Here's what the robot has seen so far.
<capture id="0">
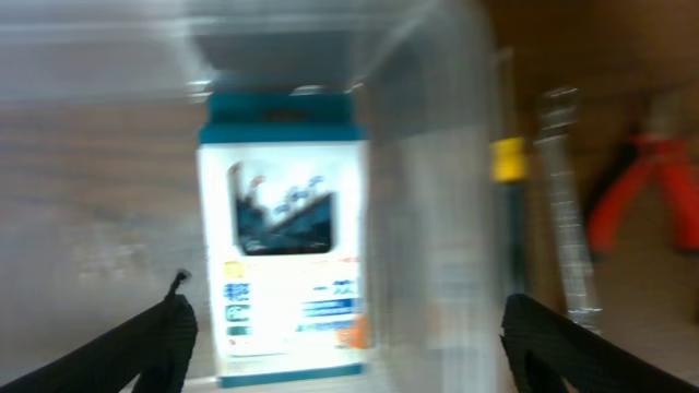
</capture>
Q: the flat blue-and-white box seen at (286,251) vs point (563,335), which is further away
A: The flat blue-and-white box seen at (286,251)
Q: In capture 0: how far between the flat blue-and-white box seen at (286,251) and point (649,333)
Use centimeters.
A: About 25cm
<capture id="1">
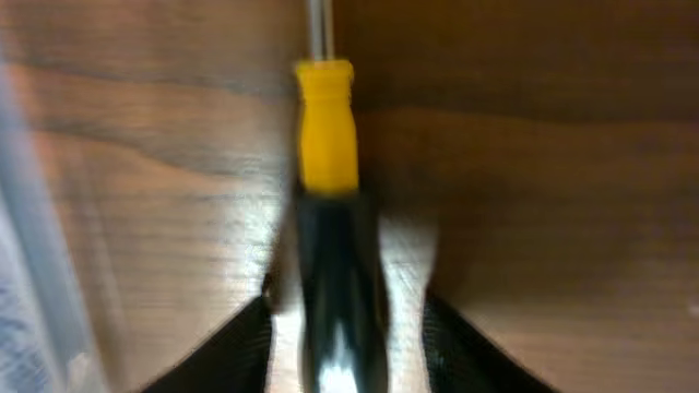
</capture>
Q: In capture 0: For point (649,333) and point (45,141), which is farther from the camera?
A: Point (649,333)
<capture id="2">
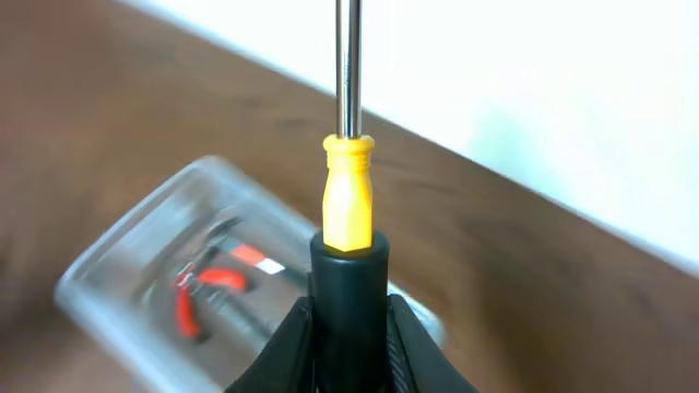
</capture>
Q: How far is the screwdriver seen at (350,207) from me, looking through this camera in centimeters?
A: About 8cm
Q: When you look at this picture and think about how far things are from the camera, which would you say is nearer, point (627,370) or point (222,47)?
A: Point (627,370)
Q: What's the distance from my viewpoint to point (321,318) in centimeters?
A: About 8cm
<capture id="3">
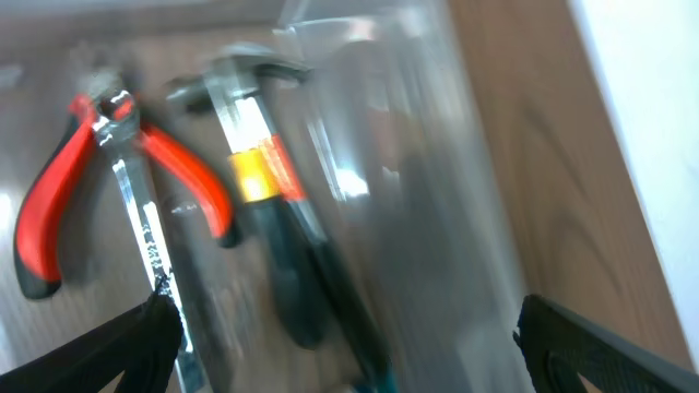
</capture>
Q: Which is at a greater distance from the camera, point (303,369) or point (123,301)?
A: Point (303,369)
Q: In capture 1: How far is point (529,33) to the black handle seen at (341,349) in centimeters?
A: About 8cm
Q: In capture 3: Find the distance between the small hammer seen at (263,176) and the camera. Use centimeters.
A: About 18cm
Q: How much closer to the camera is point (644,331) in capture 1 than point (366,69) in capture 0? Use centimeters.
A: 10cm
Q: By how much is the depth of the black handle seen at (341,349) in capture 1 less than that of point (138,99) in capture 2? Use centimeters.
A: 47cm
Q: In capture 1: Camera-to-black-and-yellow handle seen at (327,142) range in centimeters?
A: About 7cm
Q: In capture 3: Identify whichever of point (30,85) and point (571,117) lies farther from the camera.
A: Point (571,117)
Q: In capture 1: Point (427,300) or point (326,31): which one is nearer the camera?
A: Point (326,31)
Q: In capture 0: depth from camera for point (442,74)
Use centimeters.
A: About 20cm
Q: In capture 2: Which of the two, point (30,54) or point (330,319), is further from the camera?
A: Point (30,54)
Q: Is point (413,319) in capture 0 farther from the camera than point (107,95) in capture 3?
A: Yes
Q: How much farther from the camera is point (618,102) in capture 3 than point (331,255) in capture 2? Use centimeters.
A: 21cm
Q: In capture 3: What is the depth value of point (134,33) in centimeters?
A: About 17cm
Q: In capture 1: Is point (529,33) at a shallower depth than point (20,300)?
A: Yes
